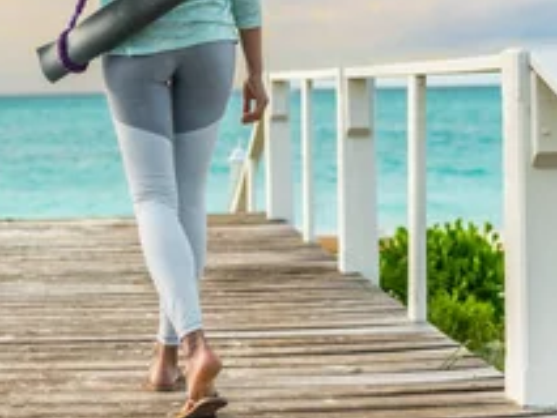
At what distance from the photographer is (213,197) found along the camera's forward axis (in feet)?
71.8

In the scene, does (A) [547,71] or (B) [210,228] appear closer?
(A) [547,71]

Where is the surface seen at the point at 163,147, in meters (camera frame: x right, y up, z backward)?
(-0.29, 0.16, -2.87)

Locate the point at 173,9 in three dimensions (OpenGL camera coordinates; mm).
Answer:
(-253, 486, -2725)

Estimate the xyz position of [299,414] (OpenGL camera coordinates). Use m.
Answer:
(0.05, -0.53, -3.03)

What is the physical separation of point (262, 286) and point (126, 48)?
7.71 feet

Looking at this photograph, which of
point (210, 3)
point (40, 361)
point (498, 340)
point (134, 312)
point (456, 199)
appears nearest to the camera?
point (210, 3)

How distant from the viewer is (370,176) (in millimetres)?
4995

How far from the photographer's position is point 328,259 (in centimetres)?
571

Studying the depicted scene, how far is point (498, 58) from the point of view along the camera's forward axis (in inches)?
123

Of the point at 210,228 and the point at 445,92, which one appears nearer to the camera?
the point at 210,228

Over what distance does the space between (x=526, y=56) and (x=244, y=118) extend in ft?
2.64

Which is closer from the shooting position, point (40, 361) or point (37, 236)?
point (40, 361)

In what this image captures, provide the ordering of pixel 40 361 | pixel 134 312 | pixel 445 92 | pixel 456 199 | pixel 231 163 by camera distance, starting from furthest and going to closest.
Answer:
1. pixel 445 92
2. pixel 456 199
3. pixel 231 163
4. pixel 134 312
5. pixel 40 361

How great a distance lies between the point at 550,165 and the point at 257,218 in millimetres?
4770

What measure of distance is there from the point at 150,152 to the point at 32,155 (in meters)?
37.6

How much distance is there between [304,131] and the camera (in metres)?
5.75

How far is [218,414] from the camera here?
3025mm

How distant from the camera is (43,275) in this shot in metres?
5.35

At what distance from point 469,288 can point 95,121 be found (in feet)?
135

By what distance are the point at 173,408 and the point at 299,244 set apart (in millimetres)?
3281

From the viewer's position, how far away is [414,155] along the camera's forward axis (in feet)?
12.6

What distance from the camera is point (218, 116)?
2.95 m
